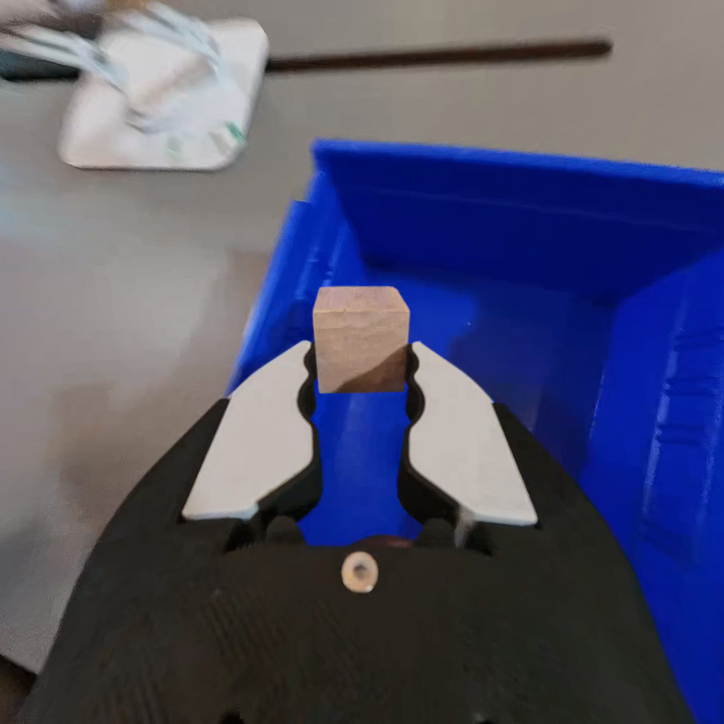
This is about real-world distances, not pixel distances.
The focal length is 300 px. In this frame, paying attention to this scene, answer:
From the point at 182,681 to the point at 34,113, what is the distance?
1.985ft

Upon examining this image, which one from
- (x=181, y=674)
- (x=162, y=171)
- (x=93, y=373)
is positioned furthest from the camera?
(x=162, y=171)

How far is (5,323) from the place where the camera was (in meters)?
0.323

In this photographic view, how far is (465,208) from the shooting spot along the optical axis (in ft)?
0.554

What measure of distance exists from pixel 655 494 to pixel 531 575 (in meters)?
0.143

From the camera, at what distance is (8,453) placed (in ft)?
0.972

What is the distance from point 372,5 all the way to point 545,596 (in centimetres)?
45.5

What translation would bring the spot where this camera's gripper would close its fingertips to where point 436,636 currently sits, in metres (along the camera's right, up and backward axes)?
(0.011, -0.046, 0.102)

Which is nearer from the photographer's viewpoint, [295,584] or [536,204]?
[295,584]

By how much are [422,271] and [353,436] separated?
0.140 m

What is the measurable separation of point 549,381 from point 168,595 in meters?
0.228

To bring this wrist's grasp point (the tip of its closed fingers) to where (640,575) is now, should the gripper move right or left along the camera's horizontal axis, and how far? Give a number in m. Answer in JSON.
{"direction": "right", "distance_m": 0.129}

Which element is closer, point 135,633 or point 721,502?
point 135,633

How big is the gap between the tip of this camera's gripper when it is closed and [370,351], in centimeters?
2.1

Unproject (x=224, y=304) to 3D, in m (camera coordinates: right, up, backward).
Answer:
(-0.124, 0.052, -0.274)

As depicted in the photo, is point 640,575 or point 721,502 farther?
point 640,575

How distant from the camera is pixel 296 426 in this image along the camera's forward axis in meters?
0.084

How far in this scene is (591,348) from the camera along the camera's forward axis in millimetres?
207

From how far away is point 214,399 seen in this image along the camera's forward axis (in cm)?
26.2

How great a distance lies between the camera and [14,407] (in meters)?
0.304

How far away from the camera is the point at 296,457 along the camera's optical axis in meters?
0.075

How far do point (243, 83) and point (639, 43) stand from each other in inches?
13.49

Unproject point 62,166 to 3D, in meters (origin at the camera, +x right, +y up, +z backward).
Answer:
(-0.339, 0.221, -0.344)

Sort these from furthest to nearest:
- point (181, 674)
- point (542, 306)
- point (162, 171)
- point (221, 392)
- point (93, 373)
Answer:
1. point (162, 171)
2. point (93, 373)
3. point (221, 392)
4. point (542, 306)
5. point (181, 674)

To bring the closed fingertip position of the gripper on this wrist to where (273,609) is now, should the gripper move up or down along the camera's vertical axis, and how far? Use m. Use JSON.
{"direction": "down", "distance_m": 0.044}

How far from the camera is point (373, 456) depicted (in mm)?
226

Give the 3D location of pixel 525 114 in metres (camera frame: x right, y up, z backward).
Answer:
(0.132, 0.201, -0.246)
